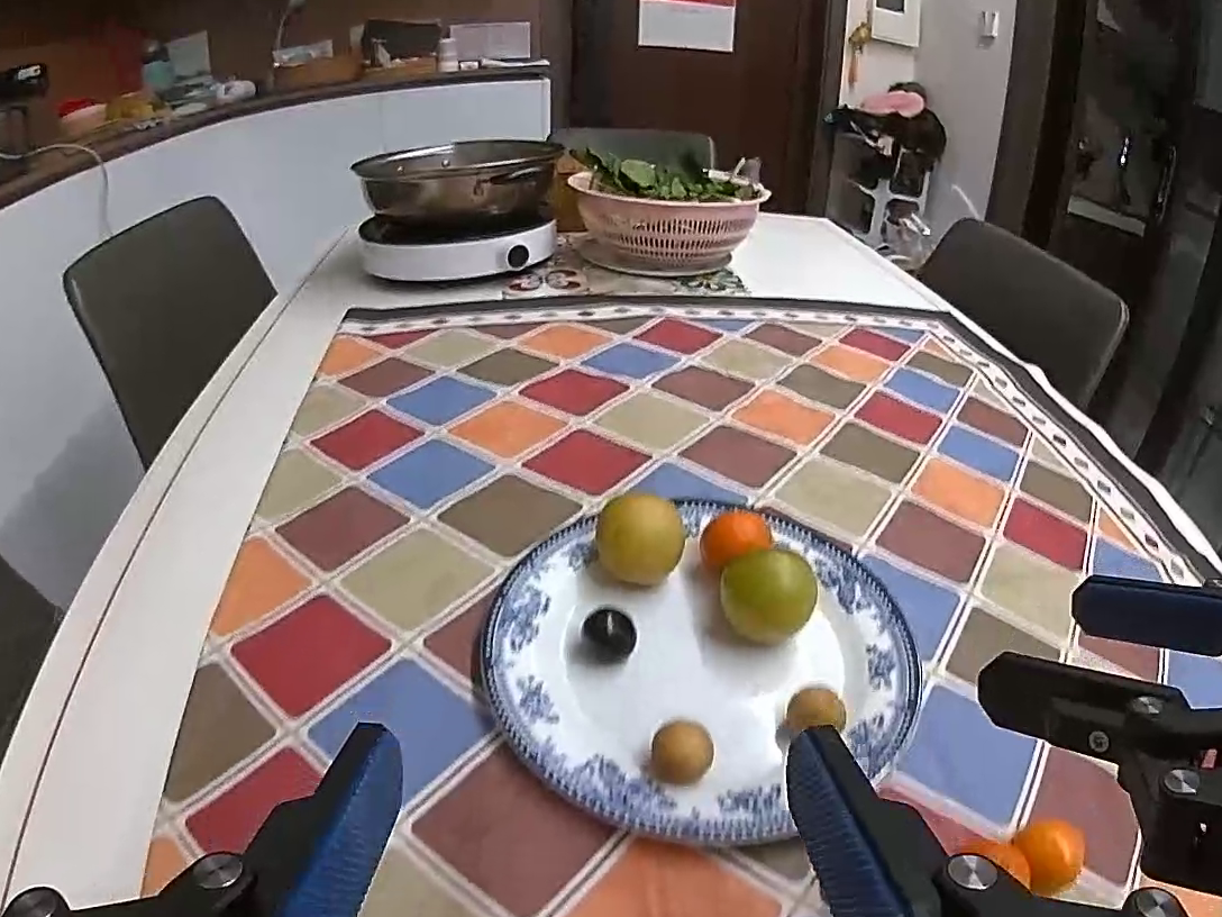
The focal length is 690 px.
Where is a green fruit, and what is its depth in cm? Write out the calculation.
Location: (767, 588)
Edges: (724, 611), (815, 580)
Apparent size = sqrt((815 - 724)**2 + (611 - 580)**2) = 96 px
Actual size ~ 4.7 cm
Distance from the camera = focal length * actual size / apparent size = 690 * 4.7 / 96 = 33.8 cm
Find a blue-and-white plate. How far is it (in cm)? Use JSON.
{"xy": [580, 719], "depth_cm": 30.3}
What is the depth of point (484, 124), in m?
1.592
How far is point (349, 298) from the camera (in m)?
0.733
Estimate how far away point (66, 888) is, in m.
0.219
